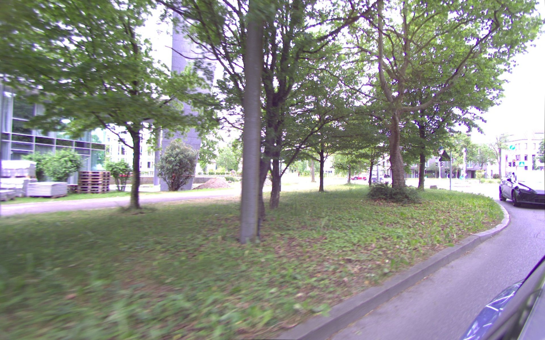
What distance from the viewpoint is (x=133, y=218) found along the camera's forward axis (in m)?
7.27

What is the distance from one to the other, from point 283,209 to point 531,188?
1040 cm

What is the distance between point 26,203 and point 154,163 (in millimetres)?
7595

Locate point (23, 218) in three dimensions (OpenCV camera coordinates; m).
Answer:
(-6.74, 1.35, 7.73)

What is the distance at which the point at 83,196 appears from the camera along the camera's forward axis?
13.2 metres

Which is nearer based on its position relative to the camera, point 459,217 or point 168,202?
point 459,217

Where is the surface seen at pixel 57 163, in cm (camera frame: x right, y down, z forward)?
(-992, -13, 1320)

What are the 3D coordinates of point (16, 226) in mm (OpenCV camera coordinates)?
(-5635, 1291, 6279)

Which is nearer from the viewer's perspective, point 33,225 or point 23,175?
point 33,225

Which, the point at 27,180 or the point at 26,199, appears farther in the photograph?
the point at 27,180

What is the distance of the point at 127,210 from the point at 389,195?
9732 millimetres

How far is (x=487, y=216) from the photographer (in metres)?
8.20

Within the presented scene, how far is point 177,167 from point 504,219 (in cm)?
1625

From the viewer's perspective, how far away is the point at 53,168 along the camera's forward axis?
1350 cm

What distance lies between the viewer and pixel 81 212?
30.1ft

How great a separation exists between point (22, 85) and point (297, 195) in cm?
1134

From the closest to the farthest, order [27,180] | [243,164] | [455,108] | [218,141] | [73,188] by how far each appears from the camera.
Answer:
[243,164] < [27,180] < [73,188] < [455,108] < [218,141]

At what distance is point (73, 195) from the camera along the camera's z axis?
13211 millimetres

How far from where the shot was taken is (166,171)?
17971mm

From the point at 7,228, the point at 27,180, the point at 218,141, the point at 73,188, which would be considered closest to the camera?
the point at 7,228

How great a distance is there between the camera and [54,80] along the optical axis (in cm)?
622

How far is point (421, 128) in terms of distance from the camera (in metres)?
16.6

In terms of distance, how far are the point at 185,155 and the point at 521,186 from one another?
1740 cm
